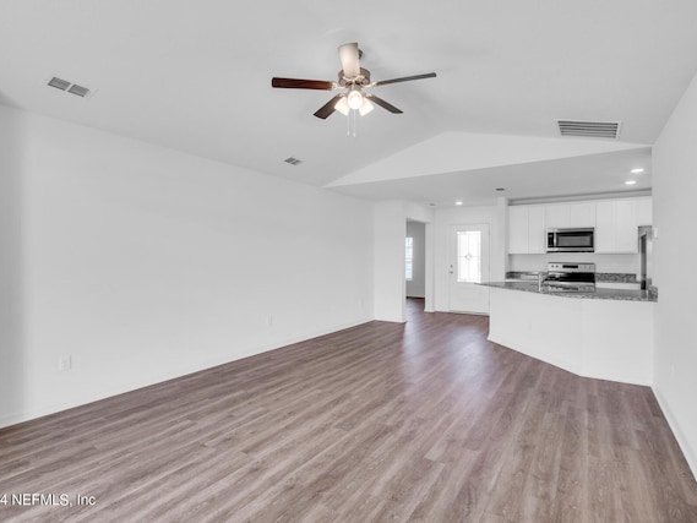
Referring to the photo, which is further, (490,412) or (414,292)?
(414,292)

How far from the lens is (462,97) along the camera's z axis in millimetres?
3563

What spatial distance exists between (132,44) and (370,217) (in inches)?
220

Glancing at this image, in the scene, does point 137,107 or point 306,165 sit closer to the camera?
point 137,107

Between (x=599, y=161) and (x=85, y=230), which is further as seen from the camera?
(x=599, y=161)

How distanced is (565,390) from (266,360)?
3.47 m

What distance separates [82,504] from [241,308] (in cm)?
304

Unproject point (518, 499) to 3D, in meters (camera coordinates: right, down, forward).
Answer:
(0.95, 1.33, 2.09)

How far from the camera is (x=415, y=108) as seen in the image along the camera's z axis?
4.05m

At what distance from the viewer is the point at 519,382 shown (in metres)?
4.03

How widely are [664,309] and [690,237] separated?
1.13 m

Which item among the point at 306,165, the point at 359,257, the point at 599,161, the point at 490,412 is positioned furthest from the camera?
the point at 359,257

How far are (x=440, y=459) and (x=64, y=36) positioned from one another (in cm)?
366

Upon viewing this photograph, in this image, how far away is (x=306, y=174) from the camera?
222 inches

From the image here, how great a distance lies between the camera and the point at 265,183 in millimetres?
5394

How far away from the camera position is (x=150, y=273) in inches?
159

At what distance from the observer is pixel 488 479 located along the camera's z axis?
2282mm

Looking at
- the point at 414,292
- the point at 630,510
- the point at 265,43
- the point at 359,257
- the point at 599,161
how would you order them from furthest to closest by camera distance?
1. the point at 414,292
2. the point at 359,257
3. the point at 599,161
4. the point at 265,43
5. the point at 630,510

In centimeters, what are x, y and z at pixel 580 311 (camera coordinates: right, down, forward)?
(261, 57, 421)

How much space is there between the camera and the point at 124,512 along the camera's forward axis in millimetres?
2028

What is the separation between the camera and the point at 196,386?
399 cm

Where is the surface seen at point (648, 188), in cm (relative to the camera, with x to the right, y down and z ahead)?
(498, -122, 617)

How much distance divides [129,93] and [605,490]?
14.3 ft
